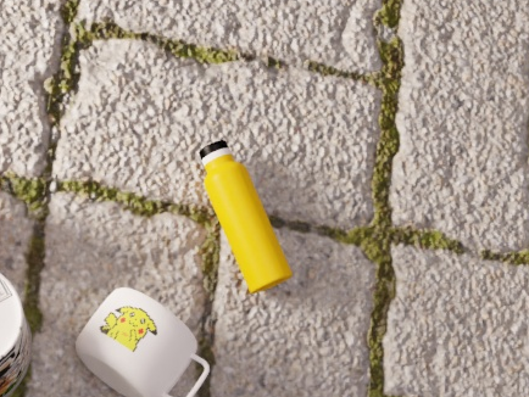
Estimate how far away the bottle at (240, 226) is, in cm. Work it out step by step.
Edges: (212, 142), (273, 286)
Physical size ≈ 14.7 cm
Size in pixels = √((273 - 212)² + (286 - 142)²) = 156 px
Focal length ≈ 1120 px
Distance = focal length × physical size / size in pixels = 1120 × 14.7 / 156 = 105.5 cm
